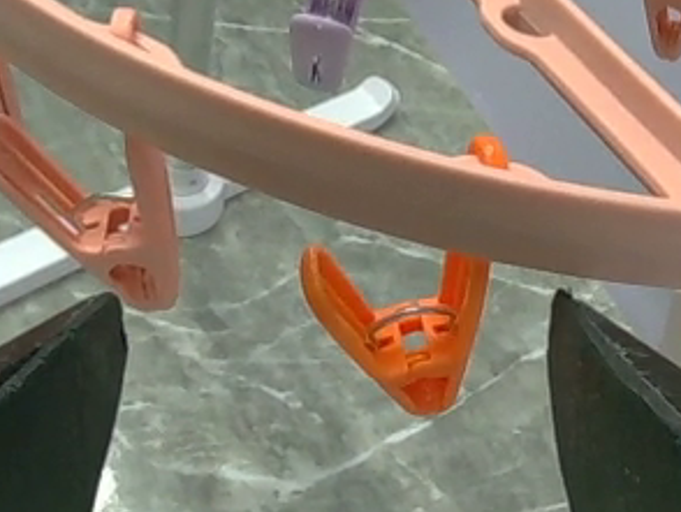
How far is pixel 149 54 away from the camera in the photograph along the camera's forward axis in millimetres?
139

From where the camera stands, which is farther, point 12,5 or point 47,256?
point 47,256

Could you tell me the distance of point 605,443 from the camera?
11.2 cm

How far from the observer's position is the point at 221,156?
5.56 inches

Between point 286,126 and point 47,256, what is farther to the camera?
point 47,256

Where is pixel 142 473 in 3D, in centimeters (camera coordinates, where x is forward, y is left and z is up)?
(50.0, 10.7, -11.7)

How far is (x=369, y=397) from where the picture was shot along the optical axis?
0.552 m

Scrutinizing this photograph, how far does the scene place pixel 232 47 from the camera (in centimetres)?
72.1

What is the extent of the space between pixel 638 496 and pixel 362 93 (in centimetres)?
60.1

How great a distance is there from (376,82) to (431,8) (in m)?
0.122

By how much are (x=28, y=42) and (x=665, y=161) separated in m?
0.105

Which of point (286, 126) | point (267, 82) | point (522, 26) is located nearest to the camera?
point (286, 126)

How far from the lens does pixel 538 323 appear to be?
1.990 ft

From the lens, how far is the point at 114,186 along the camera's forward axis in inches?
24.25

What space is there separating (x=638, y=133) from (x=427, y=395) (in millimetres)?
68

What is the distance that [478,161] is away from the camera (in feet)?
0.451

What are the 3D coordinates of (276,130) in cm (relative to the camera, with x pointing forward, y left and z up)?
(13.4, 0.9, 1.9)

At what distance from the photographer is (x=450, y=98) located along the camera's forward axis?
0.727m

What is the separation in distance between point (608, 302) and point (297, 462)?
0.248 meters

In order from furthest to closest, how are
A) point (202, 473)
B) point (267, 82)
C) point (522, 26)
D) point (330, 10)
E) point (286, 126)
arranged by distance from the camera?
1. point (267, 82)
2. point (202, 473)
3. point (330, 10)
4. point (522, 26)
5. point (286, 126)

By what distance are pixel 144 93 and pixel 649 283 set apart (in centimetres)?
8.3

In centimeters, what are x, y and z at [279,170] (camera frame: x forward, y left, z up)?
(13.8, 0.9, 1.3)

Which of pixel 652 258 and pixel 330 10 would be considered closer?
pixel 652 258
